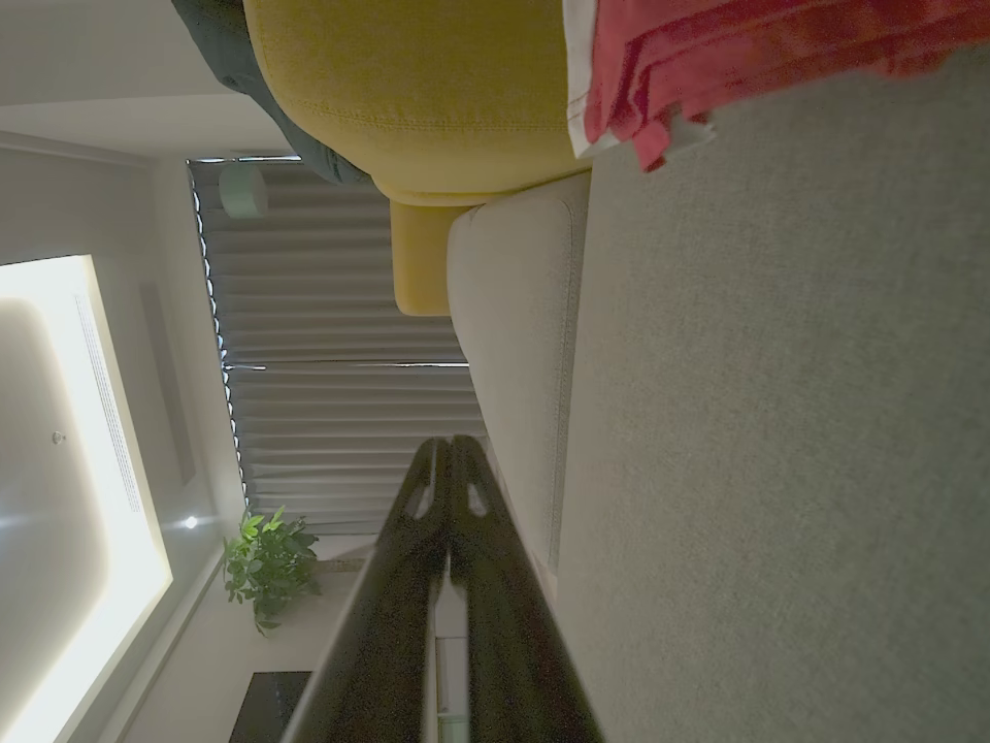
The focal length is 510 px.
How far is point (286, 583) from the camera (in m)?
3.599
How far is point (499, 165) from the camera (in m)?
0.606
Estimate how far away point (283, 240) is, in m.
3.662
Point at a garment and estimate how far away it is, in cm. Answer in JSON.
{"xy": [235, 63], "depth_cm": 97.3}
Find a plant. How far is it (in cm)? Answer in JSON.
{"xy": [272, 558], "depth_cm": 360.2}
